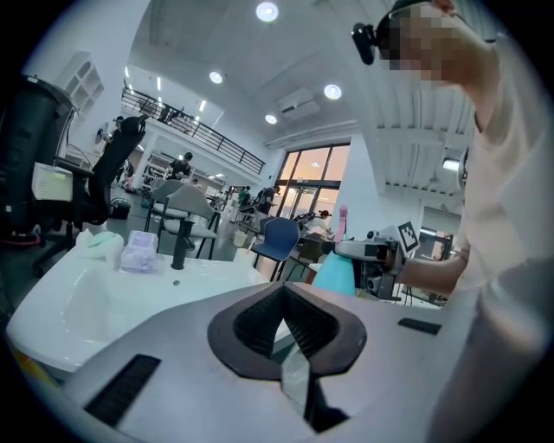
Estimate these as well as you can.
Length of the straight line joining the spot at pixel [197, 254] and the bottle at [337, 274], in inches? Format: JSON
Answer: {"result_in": 57.5}
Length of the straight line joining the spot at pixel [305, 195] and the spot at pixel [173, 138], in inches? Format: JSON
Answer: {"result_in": 220.7}
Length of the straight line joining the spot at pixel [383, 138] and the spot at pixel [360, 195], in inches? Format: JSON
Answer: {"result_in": 81.0}
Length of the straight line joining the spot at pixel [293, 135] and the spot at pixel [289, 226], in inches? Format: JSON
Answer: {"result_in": 209.3}
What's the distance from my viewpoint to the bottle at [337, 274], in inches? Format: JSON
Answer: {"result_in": 7.6}
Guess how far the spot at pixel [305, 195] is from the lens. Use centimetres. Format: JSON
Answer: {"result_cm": 503.8}
